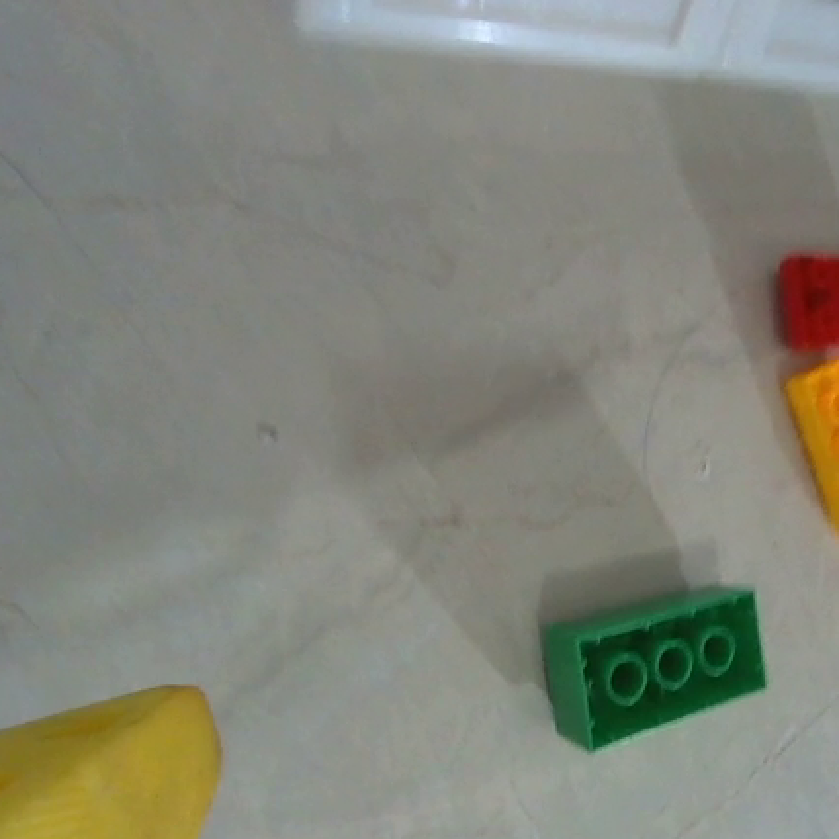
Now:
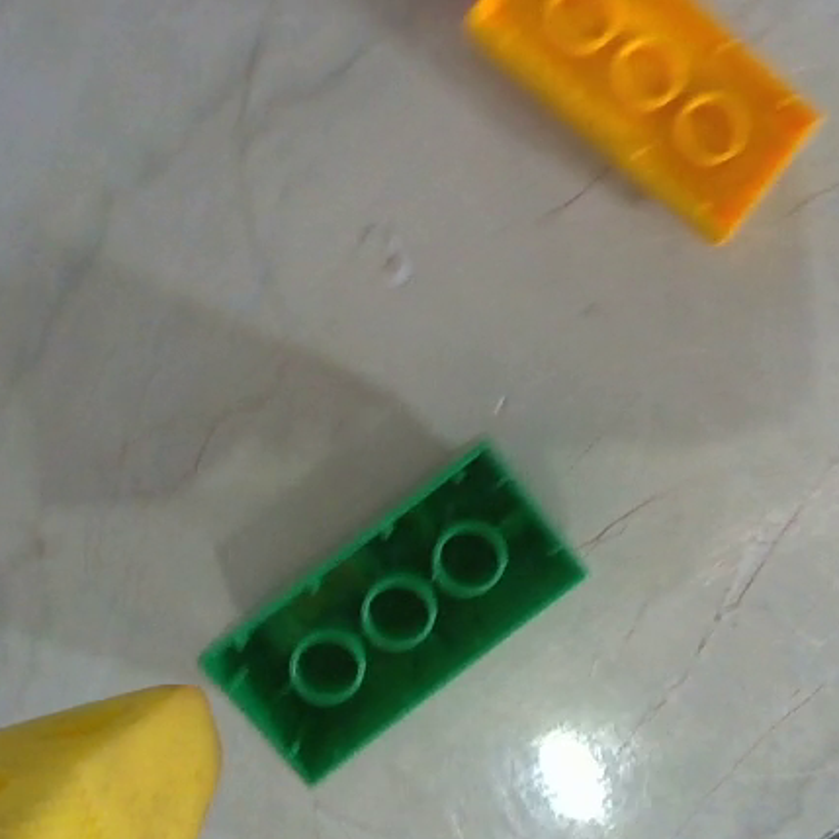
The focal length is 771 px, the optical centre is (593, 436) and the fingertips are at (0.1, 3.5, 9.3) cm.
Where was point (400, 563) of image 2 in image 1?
[682, 635]
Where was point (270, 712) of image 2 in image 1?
[587, 695]
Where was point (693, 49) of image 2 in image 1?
out of view
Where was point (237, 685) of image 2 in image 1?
[581, 669]
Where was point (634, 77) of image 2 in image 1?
out of view
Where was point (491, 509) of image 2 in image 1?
[733, 627]
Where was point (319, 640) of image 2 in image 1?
[629, 660]
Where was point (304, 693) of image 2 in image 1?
[609, 690]
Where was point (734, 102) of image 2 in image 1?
out of view
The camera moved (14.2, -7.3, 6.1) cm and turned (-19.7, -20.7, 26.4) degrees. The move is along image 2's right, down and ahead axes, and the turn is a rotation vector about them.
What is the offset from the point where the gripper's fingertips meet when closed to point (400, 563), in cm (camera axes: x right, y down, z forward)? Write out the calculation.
In image 1: (682, 635)
Lens distortion: small
Corrected for the turn = (682, 635) rotated by (19.7, 20.7, -26.4) degrees = (1007, 243)
Disparity in x = 1007 - 400 = 607 px
Pixels from centre = 1007 - 593 = 414 px
Depth = (focal length · move right - pixels from centre · move ahead) / disparity = (771 · 14.2 - 414 · 6.1) / 607 = (10948.2 - 2525.4) / 607 = 8422.8 / 607 = 13.9 cm
Right of the camera = (x - centre x) · depth / focal length = (400 - 593) · 13.9 / 771 = -3.5 cm
Down from the camera = (y - centre y) · depth / focal length = (563 - 436) · 13.9 / 771 = 2.3 cm
From the fingertips = (right, down, depth) - fingertips = (-3.5, 2.3, 13.9) - (0.1, 3.5, 9.3) = (-3.6, -1.2, 4.6) cm
Is that point where the fingertips would close? no
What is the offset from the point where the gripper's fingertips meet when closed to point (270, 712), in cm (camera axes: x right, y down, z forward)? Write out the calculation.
In image 1: (587, 695)
Lens distortion: small
Corrected for the turn = (587, 695) rotated by (19.7, 20.7, -26.4) degrees = (925, 346)
Disparity in x = 925 - 270 = 655 px
Pixels from centre = 925 - 593 = 332 px
Depth = (focal length · move right - pixels from centre · move ahead) / disparity = (771 · 14.2 - 332 · 6.1) / 655 = (10948.2 - 2025.2) / 655 = 8923 / 655 = 13.6 cm
Right of the camera = (x - centre x) · depth / focal length = (270 - 593) · 13.6 / 771 = -5.7 cm
Down from the camera = (y - centre y) · depth / focal length = (712 - 436) · 13.6 / 771 = 4.9 cm
From the fingertips = (right, down, depth) - fingertips = (-5.7, 4.9, 13.6) - (0.1, 3.5, 9.3) = (-5.8, 1.4, 4.3) cm
Is that point where the fingertips would close? no
